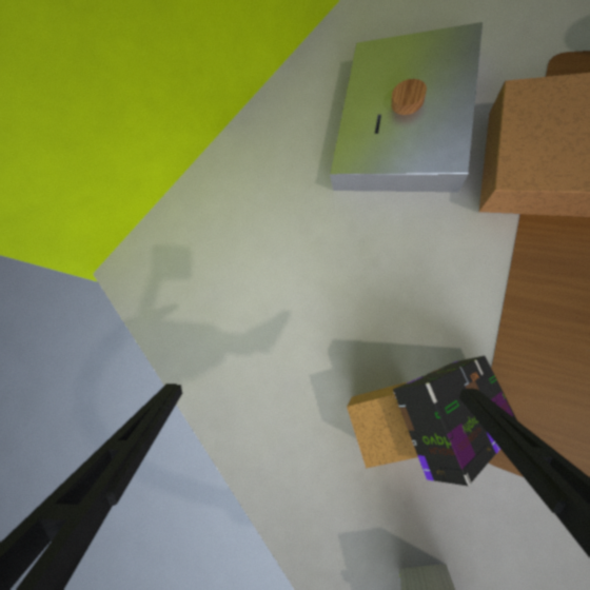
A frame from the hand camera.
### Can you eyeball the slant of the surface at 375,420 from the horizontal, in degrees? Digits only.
0

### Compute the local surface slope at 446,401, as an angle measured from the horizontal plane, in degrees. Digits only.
50

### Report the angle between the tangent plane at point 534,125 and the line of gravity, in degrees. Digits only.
90

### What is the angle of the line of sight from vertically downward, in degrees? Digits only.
21

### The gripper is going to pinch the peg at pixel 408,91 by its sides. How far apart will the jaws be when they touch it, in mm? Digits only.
34

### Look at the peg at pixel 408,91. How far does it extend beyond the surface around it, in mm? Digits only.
11

